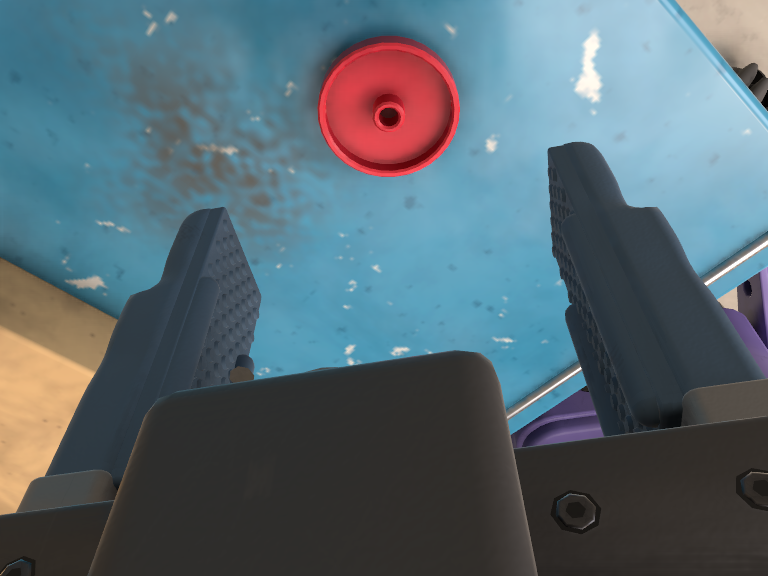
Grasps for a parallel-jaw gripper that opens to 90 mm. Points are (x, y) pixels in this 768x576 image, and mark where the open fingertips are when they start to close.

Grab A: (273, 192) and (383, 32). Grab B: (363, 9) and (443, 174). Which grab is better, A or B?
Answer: B

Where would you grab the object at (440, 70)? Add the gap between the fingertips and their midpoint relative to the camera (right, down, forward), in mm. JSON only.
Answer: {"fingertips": [[283, 111], [494, 102]], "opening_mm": 63, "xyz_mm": [1, -54, 200]}

